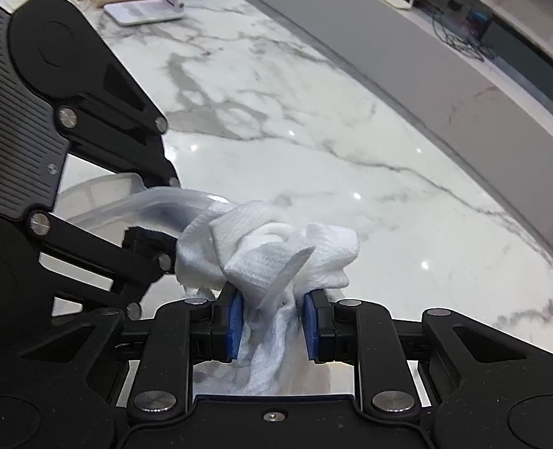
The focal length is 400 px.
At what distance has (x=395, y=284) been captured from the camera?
33.6 centimetres

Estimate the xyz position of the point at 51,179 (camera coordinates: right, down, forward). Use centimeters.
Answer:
(-7.4, -1.3, 11.9)

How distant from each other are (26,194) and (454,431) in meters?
0.13

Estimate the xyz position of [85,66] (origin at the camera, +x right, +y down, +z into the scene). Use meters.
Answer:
(-0.071, -0.058, 0.131)

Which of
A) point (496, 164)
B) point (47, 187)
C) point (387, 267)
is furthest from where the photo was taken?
point (496, 164)

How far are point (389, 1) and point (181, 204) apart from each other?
1.48 metres

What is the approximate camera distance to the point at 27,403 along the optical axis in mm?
52

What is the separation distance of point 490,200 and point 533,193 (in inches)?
36.87

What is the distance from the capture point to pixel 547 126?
1.11 meters

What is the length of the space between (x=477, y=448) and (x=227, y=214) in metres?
0.10

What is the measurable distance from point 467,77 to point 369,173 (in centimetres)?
105.5

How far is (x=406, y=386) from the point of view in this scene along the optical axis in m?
0.06

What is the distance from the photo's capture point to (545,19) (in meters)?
1.09

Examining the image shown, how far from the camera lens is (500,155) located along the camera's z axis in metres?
1.23

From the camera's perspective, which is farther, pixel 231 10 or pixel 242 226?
pixel 231 10

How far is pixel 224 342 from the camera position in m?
0.10

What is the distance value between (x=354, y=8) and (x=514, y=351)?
157.2 centimetres

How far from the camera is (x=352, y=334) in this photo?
9.7cm

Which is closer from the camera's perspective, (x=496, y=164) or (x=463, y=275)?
(x=463, y=275)

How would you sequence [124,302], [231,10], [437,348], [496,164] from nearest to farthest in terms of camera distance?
[437,348] → [124,302] → [231,10] → [496,164]

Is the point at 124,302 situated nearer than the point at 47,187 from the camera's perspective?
No

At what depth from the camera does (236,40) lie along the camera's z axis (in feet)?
1.67

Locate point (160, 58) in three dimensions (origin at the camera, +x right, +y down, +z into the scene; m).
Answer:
(-0.134, -0.189, 0.428)
